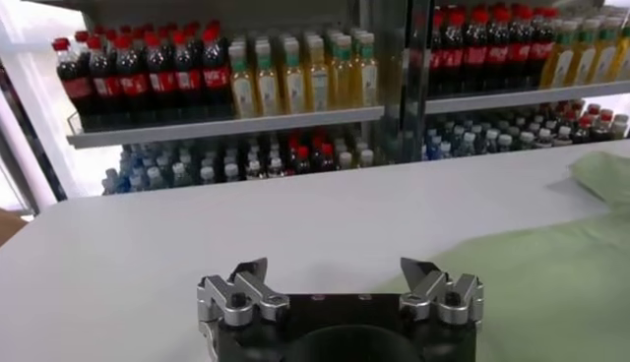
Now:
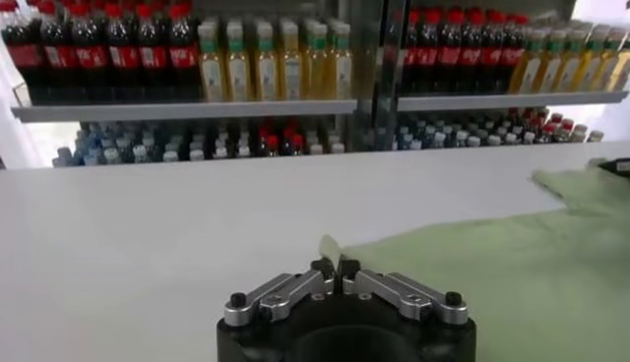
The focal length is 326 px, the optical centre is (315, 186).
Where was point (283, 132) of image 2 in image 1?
[312, 142]
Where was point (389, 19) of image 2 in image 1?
[413, 24]
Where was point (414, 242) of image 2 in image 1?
[458, 253]
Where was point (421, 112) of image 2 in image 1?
[449, 113]
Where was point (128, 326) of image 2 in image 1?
[207, 339]
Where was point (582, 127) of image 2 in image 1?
[622, 117]
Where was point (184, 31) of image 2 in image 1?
[216, 53]
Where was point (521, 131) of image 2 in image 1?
[555, 125]
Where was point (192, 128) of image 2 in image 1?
[225, 142]
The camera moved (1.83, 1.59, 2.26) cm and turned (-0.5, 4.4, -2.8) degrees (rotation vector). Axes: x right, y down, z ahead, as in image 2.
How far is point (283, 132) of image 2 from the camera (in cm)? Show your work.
Match in image 1: (312, 142)
Lens distortion: small
With the camera's turn undone = (312, 142) rotated by (0.5, -4.4, 2.8) degrees = (289, 138)
Parallax in x = 289 − 283 = 6 px, too small to triangulate
Depth by eye ≈ 103.1 cm
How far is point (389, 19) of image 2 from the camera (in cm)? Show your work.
Match in image 1: (413, 24)
Lens distortion: small
With the camera's turn undone = (413, 24) rotated by (0.5, -4.4, 2.8) degrees = (394, 28)
Parallax in y = 28 − 19 = 9 px, too small to triangulate
Depth by eye ≈ 76.6 cm
